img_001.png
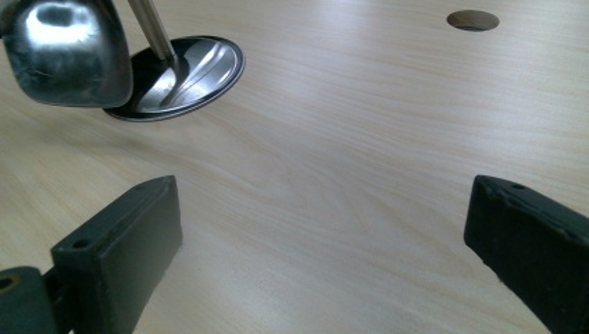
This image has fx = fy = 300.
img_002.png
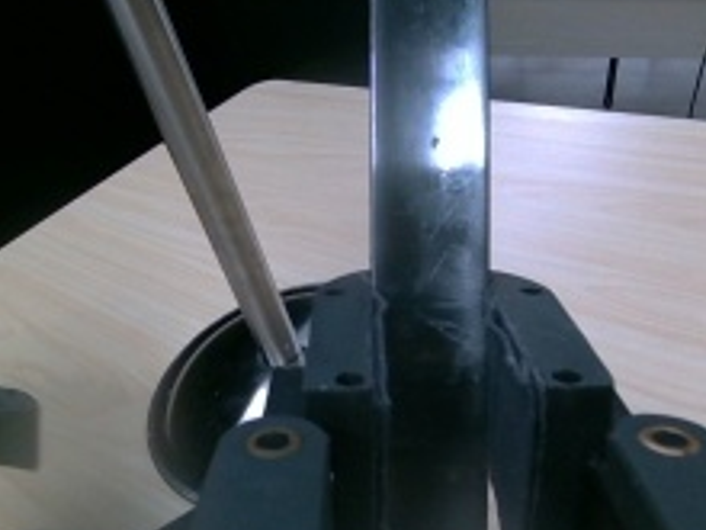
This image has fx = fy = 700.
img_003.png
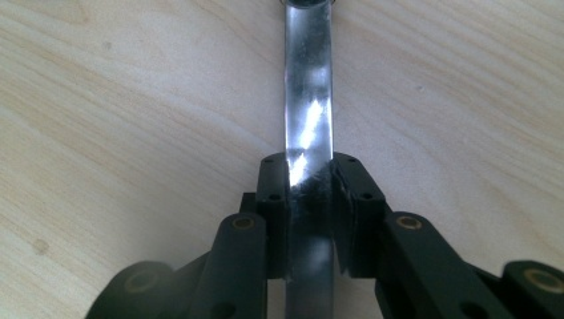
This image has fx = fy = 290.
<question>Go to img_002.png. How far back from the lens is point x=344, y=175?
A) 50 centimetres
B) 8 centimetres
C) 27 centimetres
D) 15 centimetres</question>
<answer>A</answer>
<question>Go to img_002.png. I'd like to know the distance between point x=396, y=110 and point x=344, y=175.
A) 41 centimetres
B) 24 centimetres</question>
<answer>A</answer>
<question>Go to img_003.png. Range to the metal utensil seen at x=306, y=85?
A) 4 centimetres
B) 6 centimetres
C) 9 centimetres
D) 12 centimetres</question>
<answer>C</answer>
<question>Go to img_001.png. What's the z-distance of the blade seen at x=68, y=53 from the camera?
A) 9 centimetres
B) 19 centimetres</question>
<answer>B</answer>
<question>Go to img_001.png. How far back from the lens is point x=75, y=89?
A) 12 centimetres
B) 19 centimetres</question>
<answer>B</answer>
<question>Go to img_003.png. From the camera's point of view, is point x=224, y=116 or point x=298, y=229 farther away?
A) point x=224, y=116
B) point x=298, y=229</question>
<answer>A</answer>
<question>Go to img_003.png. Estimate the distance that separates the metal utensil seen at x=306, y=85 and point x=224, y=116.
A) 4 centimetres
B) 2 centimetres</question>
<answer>A</answer>
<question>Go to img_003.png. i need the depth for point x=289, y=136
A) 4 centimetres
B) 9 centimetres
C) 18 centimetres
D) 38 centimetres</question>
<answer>B</answer>
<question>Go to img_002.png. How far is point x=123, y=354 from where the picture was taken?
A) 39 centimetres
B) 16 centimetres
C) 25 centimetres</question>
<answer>A</answer>
